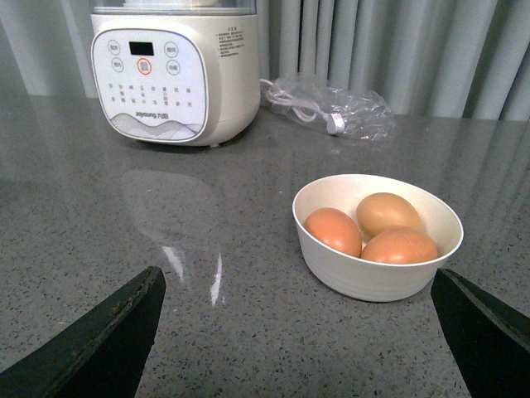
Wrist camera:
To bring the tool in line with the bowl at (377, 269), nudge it right.
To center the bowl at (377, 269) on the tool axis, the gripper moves 58 millimeters right and 62 millimeters down.
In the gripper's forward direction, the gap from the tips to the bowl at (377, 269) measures 74 millimeters.
